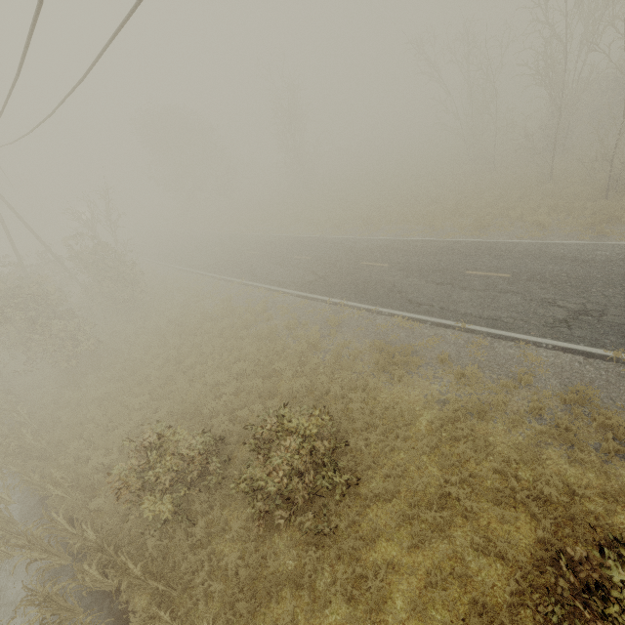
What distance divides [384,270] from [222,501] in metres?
12.8

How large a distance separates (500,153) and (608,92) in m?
7.76

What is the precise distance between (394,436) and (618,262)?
11416 mm

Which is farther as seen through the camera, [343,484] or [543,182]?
[543,182]

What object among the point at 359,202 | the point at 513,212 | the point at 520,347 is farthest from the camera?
the point at 359,202

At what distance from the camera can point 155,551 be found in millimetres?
8055

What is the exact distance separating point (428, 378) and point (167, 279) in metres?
23.6

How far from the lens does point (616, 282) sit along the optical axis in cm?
1119

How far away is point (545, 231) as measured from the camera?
1595 centimetres

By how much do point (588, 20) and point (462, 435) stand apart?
27257 mm

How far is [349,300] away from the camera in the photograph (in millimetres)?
15531

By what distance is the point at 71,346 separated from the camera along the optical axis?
16578 millimetres

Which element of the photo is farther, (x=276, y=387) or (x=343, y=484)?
(x=276, y=387)

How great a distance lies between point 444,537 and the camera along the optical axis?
22.6ft

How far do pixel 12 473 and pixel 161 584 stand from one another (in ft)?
34.8

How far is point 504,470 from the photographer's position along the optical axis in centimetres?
750

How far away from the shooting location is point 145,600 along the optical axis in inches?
299

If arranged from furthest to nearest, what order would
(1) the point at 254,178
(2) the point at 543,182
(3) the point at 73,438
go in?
1. (1) the point at 254,178
2. (2) the point at 543,182
3. (3) the point at 73,438

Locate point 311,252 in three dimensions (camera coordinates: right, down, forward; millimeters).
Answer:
(-103, -4216, 21938)

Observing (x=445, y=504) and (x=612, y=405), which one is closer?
(x=445, y=504)

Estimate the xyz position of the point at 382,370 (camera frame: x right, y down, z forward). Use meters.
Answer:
(2.50, 2.08, 11.20)

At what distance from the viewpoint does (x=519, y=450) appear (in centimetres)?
795
